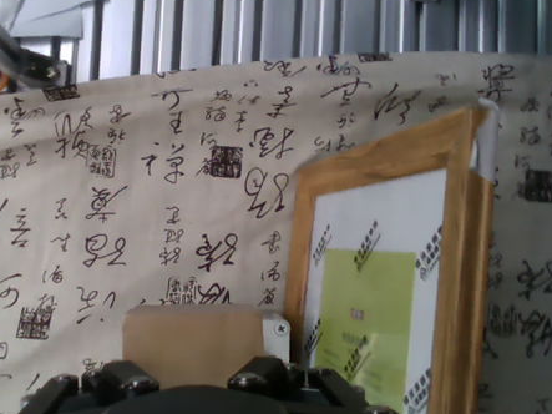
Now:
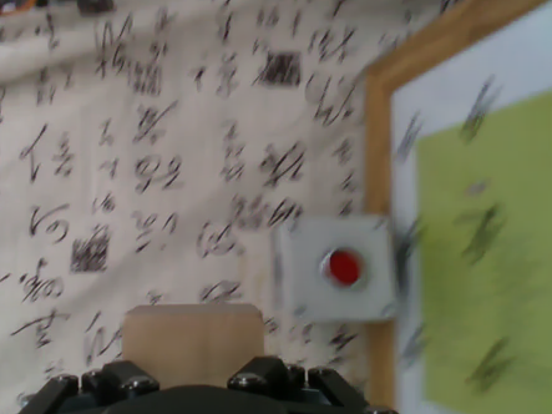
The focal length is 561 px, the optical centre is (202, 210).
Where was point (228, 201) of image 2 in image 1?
[164, 281]
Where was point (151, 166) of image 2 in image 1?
[98, 244]
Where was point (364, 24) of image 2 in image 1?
[302, 126]
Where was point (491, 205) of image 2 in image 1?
[365, 334]
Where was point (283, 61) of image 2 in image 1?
[227, 154]
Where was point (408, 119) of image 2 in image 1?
[322, 228]
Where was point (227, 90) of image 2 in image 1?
[173, 178]
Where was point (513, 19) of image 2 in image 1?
[393, 179]
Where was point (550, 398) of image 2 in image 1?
out of view
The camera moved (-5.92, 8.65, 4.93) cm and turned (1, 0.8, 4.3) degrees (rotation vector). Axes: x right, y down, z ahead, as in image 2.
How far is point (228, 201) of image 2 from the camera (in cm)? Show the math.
Same point in image 1: (164, 281)
Lens distortion: small
With the camera's turn undone = (164, 281) rotated by (-1, -0.8, -4.3) degrees = (162, 294)
Shift in y = 294 - 201 = 93 px
Pixels from centre = 294 - 210 = 84 px
Depth = (focal length * move down - pixels from centre * move ahead) / shift = (561 * 8.65 - 84 * 4.93) / 93 = (4852.65 - 414.12) / 93 = 4438.53 / 93 = 47.7 cm
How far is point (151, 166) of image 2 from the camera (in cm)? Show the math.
Same point in image 1: (98, 244)
Lens distortion: small
With the camera's turn undone = (98, 244) rotated by (-1, -0.8, -4.3) degrees = (93, 262)
Shift in y = 262 - 166 = 96 px
Pixels from centre = 262 - 210 = 52 px
Depth = (focal length * move down - pixels from centre * move ahead) / shift = (561 * 8.65 - 52 * 4.93) / 96 = (4852.65 - 256.36) / 96 = 4596.29 / 96 = 47.9 cm
